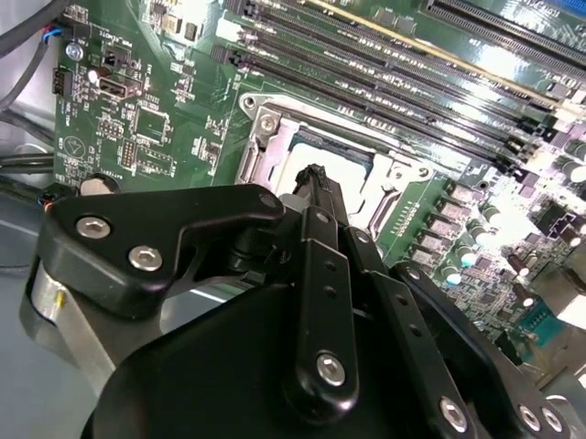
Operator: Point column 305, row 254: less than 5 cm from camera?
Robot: No.
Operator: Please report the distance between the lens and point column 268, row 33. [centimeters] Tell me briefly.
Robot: Point column 268, row 33 lies at roughly 16 cm from the camera.
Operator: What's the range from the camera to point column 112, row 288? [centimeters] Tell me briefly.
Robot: In camera coordinates, point column 112, row 288 has a depth of 7 cm.
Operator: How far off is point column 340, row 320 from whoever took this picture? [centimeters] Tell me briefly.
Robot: Looking through the camera, point column 340, row 320 is about 8 cm away.
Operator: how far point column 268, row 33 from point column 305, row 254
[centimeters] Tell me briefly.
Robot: Taking depth into account, point column 268, row 33 and point column 305, row 254 are 11 cm apart.
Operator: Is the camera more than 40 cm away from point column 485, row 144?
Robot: No.
